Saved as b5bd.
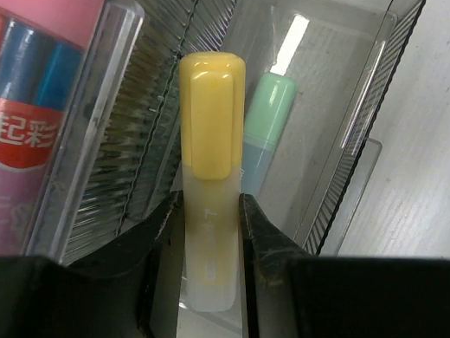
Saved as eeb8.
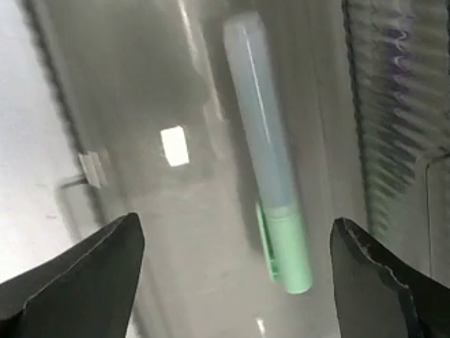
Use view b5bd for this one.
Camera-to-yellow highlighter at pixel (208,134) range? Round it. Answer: 12 cm
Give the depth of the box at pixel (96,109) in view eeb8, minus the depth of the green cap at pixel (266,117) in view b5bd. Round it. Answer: -3 cm
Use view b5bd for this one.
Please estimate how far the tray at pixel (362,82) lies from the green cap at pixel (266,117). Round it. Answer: 7 cm
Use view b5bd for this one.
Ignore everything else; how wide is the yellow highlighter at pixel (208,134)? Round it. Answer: 2 cm
